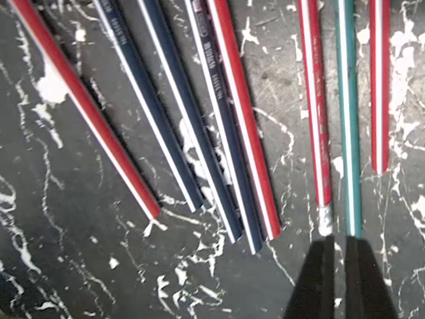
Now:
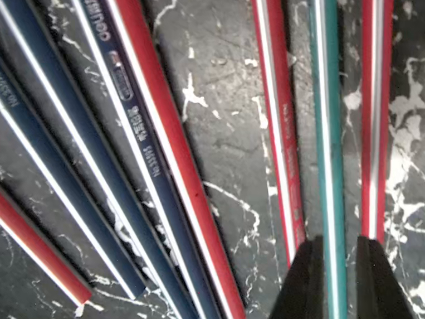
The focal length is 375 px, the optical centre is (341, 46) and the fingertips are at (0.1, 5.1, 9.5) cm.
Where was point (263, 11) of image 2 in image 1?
out of view
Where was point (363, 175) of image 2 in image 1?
[372, 98]
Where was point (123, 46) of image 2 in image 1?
out of view
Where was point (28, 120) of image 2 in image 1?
[131, 57]
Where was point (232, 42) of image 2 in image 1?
out of view
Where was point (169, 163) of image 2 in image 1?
[229, 89]
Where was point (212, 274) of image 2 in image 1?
[257, 189]
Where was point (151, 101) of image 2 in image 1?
[221, 37]
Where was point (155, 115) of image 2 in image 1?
[223, 49]
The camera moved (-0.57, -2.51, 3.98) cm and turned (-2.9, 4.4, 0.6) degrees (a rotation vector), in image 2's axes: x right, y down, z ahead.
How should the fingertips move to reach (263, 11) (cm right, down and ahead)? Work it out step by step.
Same point in image 1: out of view, so can't triangulate
Depth ≈ 9.0 cm
Right of the camera = (x - centre x) × depth / focal length = (263 - 341) × 9.0 / 375 = -1.9 cm
Down from the camera = (y - centre y) × depth / focal length = (11 - 46) × 9.0 / 375 = -0.8 cm
From the fingertips = (right, down, depth) - fingertips = (-1.9, -0.8, 9.0) - (0.1, 5.1, 9.5) = (-2.0, -5.9, -0.5) cm
Would closing now pinch that exact spot? no
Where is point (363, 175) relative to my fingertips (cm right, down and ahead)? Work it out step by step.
Same point in image 1: (372, 98)
Lens distortion: small
With the camera's turn undone = (372, 98) rotated by (2.9, -4.4, -0.6) degrees = (343, 78)
Disparity in y = 78 - 175 = -97 px
Pixels from centre = 78 - 46 = 32 px
Depth = (focal length × move down - pixels from centre × move ahead) / disparity = (375 × (-2.51) - 32 × 3.98) / (-97) = (-941.25 - 127.36) / (-97) = -1068.61 / (-97) = 11.0 cm
Right of the camera ≈ 0.7 cm
Down from the camera ≈ 3.5 cm
From the fingertips = (right, down, depth) - fingertips = (0.7, 3.5, 11.0) - (0.1, 5.1, 9.5) = (0.6, -1.6, 1.5) cm
Would closing now pinch that exact spot? no
